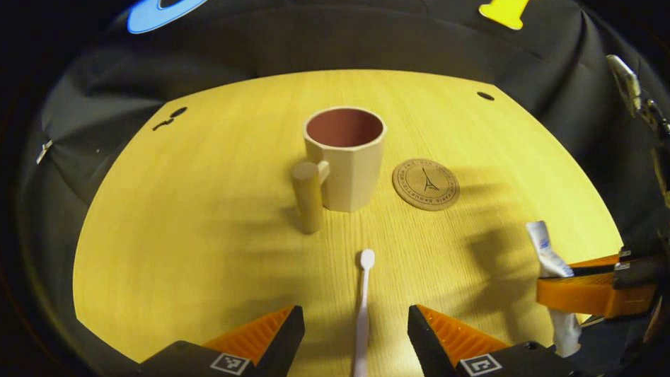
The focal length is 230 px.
**Question:** Measure the cup @ <344, 155> to the toothbrush @ <362, 325>, straight line. In centimetres, please. Say it as you would aloud.
**Answer:** Seventeen centimetres

**Question:** Need depth of the point at <223, 70> from the camera. In centimetres, please. Say it as you would aloud.
**Answer:** Forty-eight centimetres

**Question:** camera to the point at <484, 163> longer than camera to the cup @ <344, 155>?
**Answer:** Yes

**Question:** the depth at the coaster @ <426, 184> in centimetres? Say it as you would aloud.
**Answer:** Twenty-seven centimetres

**Question:** please estimate depth for the point at <286, 240>
In centimetres, please. Say it as you would aloud.
**Answer:** Twenty-three centimetres

**Question:** Out of the toothbrush @ <362, 325> and the point at <323, 130>, which is closer in?
**Answer:** The toothbrush @ <362, 325>

**Question:** Determine the distance from the point at <467, 103> to the coaster @ <426, 184>. In centimetres, please. Say it as you would aloud.
**Answer:** Thirty-three centimetres

